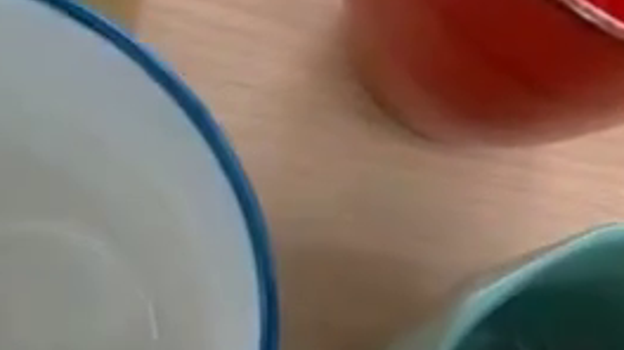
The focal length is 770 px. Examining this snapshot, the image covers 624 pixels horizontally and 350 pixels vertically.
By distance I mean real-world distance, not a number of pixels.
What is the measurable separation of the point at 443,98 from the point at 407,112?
0.097ft

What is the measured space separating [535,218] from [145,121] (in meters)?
0.147

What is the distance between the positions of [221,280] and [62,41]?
1.28 inches

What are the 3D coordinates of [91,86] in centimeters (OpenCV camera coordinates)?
(-2.5, -1.0, 9.6)

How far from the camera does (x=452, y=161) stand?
0.705 ft

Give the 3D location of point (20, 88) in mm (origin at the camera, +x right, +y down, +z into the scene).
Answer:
(-32, -9, 94)

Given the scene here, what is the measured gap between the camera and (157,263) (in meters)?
0.094

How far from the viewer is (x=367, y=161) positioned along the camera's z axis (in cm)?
21.0

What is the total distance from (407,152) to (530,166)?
3.8cm

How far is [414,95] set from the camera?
174 millimetres

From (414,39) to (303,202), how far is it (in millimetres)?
67

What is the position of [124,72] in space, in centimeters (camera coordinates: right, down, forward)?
(-2.1, -1.2, 9.6)

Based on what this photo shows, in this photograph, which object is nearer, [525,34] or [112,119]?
[112,119]

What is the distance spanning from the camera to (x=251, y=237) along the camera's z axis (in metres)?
0.095

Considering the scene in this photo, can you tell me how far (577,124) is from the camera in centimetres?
14.5

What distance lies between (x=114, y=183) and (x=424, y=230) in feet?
0.419

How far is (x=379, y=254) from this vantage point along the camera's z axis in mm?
205

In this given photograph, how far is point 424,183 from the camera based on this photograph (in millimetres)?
212

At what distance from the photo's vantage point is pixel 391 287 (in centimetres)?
20.4
